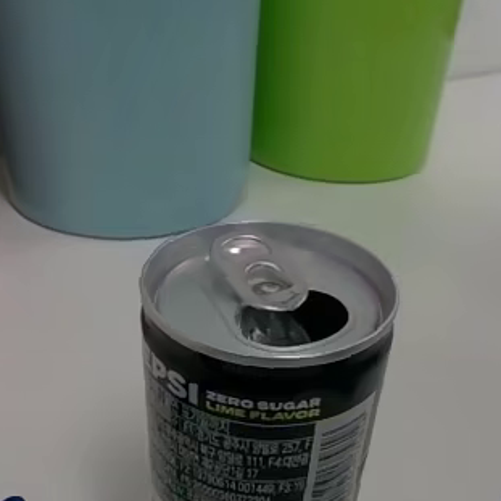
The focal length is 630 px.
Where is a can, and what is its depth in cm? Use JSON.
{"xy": [264, 377], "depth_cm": 10.9}
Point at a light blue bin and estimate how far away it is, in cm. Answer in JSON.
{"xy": [120, 0], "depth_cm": 28.2}
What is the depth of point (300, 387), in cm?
11.1
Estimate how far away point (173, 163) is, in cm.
33.8
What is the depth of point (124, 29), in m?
0.291
